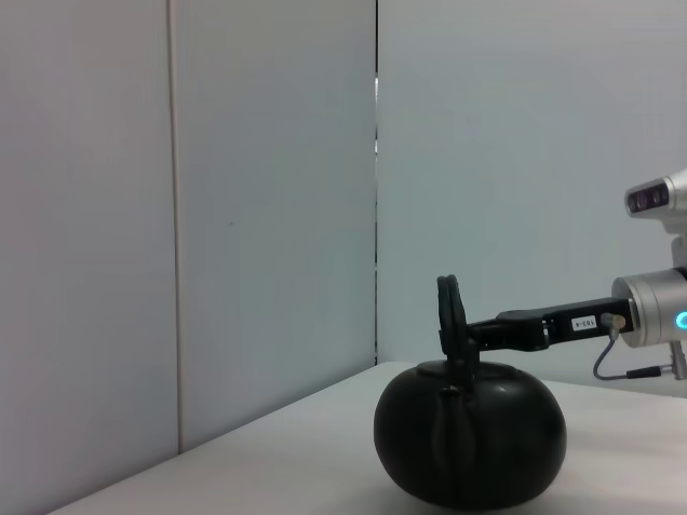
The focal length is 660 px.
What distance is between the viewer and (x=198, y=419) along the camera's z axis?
24.41 inches

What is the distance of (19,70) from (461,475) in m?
0.399

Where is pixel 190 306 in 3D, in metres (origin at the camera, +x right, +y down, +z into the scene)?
(-0.141, 0.045, 0.605)

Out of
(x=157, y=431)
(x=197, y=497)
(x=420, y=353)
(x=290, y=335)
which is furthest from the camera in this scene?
(x=420, y=353)

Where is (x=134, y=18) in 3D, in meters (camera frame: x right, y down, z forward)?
(-0.169, -0.193, 0.535)

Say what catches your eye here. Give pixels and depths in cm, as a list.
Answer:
- teapot (470, 450): 41.9 cm

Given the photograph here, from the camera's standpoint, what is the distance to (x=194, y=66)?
0.598 meters

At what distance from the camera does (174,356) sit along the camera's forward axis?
59.1 centimetres

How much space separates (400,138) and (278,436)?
0.455 metres

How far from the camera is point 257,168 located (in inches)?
26.92

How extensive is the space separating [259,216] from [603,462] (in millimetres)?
398

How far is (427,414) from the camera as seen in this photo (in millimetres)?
437

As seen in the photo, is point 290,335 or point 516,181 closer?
point 290,335

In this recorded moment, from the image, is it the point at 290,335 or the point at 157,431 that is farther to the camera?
the point at 290,335

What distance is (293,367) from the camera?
759mm

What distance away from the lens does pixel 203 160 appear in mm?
612

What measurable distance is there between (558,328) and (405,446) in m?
0.141

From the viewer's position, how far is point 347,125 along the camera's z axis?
846 mm
